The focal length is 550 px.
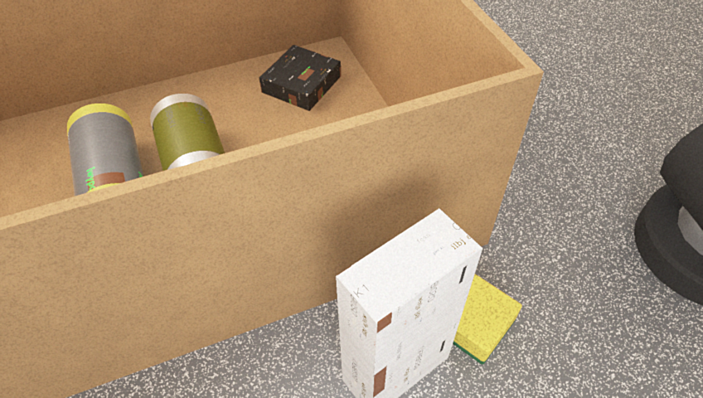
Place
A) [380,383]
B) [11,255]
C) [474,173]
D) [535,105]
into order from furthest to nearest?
[535,105]
[474,173]
[380,383]
[11,255]

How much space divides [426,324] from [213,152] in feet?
0.984

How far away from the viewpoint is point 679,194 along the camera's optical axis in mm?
512

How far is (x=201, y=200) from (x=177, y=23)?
0.408 m

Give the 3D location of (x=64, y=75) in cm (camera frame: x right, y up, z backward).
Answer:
(-35.2, 15.2, -67.5)

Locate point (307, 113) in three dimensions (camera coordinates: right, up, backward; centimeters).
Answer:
(-5.5, 10.8, -69.0)

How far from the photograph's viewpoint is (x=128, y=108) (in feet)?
2.295

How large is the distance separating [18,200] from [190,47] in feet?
0.900

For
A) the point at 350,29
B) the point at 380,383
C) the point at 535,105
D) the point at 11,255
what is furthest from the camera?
the point at 350,29

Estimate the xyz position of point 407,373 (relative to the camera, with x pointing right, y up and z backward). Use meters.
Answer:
(0.045, -0.139, -0.438)

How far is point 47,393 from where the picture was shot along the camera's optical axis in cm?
45.7

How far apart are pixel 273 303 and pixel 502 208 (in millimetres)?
270

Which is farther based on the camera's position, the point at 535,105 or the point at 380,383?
the point at 535,105

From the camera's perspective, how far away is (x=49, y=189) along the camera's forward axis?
2.022 feet

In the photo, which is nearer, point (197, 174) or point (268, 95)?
point (197, 174)

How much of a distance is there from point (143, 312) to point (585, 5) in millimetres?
766

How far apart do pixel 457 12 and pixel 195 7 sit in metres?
0.359

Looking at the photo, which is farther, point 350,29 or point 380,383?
point 350,29

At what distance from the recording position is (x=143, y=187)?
33.2cm

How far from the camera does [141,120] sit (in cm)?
68.5

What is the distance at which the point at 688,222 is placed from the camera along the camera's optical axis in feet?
1.708

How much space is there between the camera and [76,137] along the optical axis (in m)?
0.578

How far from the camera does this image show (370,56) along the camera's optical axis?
0.704 meters
